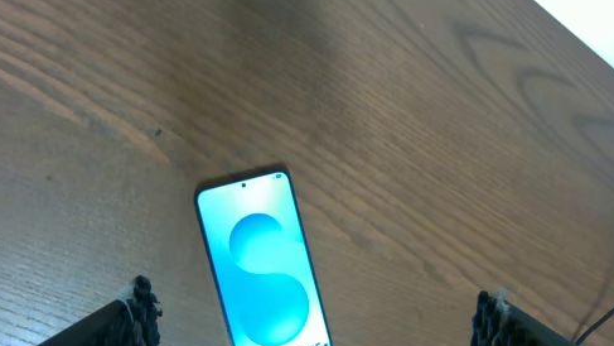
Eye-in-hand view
### Need the farther of pixel (348,91) and pixel (232,198) from the camera.
pixel (348,91)

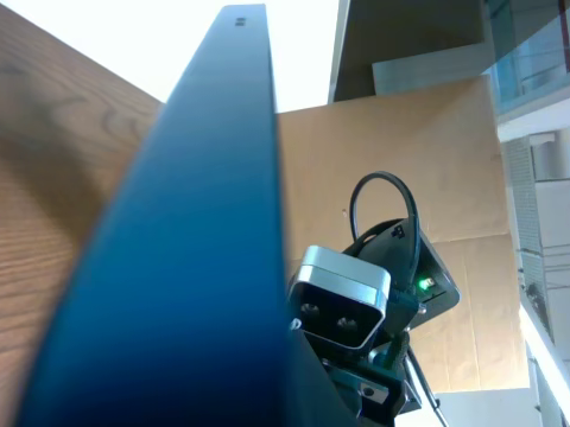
### Need the farther of pixel (145,119) and pixel (542,237) from the camera.
pixel (542,237)

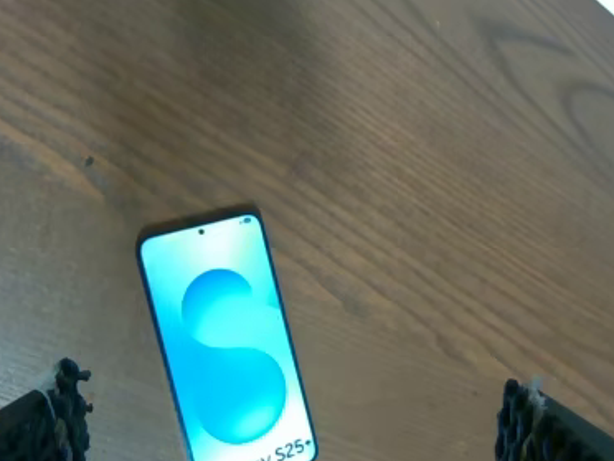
### Need the farther of pixel (586,75) and pixel (321,324) from the camera.
pixel (586,75)

